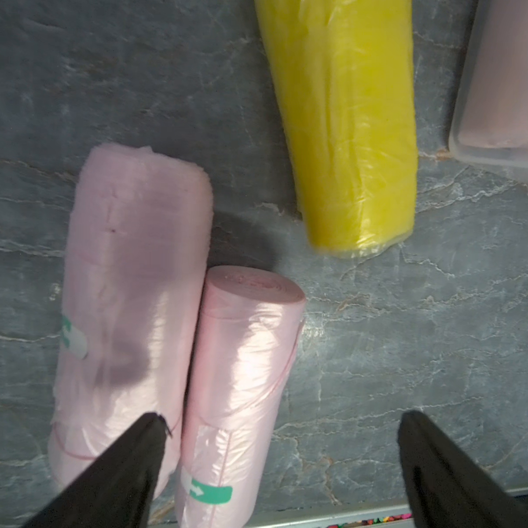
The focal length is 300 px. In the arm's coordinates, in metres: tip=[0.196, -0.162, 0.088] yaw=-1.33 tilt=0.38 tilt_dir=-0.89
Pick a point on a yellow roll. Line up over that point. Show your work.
Yellow roll: pixel (349, 128)
Spot straight below the gripper: (247, 359)
Gap right in the image ≈ 0.039 m
Gap up in the image ≈ 0.087 m
Image right, in the arm's axes = (cos(yaw), sin(yaw)) = (cos(-1.33), sin(-1.33)) = (0.238, -0.971)
Image up, in the arm's axes = (-sin(yaw), cos(yaw)) = (0.971, 0.238)
Move = gap right × image right + gap up × image up = 0.039 × (0.238, -0.971) + 0.087 × (0.971, 0.238) = (0.094, -0.017) m
New position = tip + move = (0.196, -0.162) + (0.094, -0.017) = (0.290, -0.179) m
Distance to move = √(0.094² + (-0.017)²) = 0.096 m
Lined up to begin with (within 0.02 m)? 0.096 ≥ 0.02, so no
